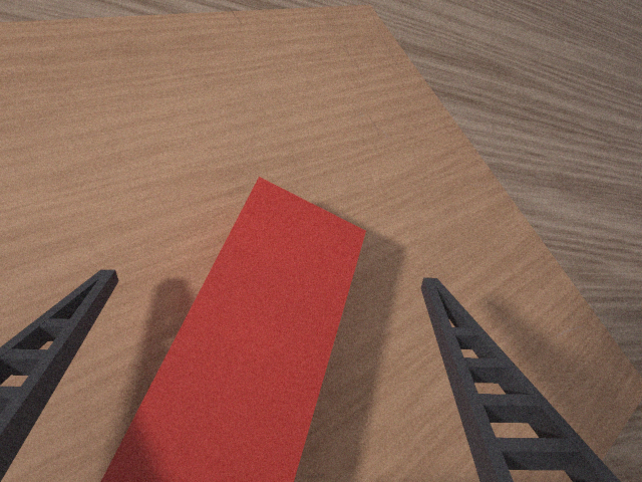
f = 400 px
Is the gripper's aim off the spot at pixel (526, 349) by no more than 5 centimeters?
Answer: no
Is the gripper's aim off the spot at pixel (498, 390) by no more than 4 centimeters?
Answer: no
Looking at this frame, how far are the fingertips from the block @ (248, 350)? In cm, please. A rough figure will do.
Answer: 2 centimeters
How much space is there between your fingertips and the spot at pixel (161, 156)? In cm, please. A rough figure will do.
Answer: 7 centimeters
